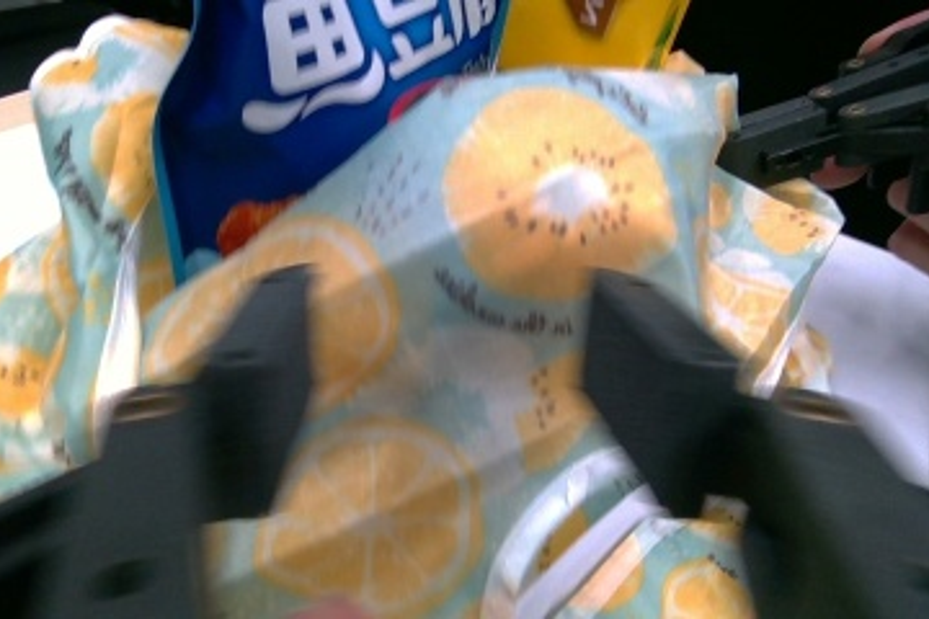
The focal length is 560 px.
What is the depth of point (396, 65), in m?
0.14
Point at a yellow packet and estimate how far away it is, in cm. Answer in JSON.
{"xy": [592, 32], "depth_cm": 14.8}
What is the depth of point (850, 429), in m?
0.07
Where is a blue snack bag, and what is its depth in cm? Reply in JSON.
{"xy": [300, 70], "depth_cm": 12.7}
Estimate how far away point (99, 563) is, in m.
0.05
